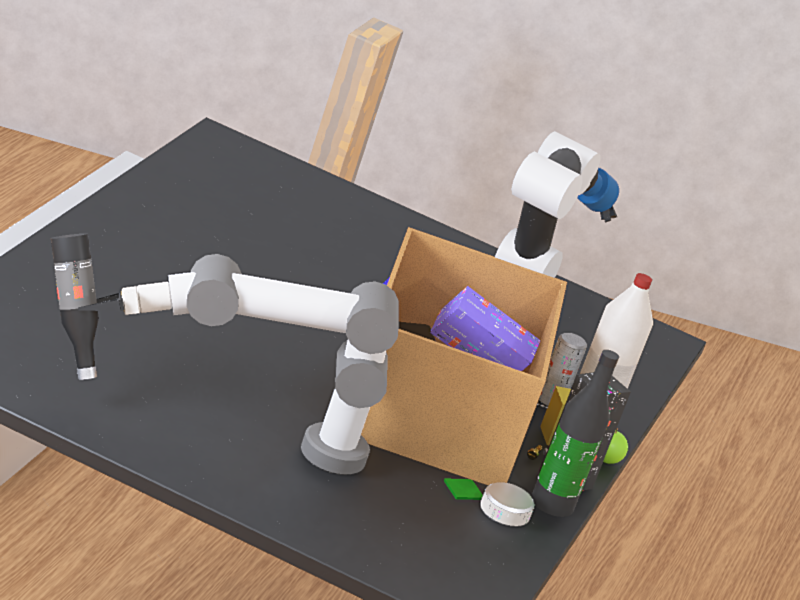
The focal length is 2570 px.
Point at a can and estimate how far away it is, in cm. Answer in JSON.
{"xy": [507, 504], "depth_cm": 423.1}
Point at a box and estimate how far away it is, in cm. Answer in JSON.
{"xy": [484, 331], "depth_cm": 446.9}
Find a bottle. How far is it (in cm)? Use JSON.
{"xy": [575, 443], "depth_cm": 425.1}
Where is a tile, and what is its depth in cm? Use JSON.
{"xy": [464, 489], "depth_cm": 429.2}
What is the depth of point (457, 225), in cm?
717.4
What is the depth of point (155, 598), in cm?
534.7
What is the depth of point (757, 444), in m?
6.76
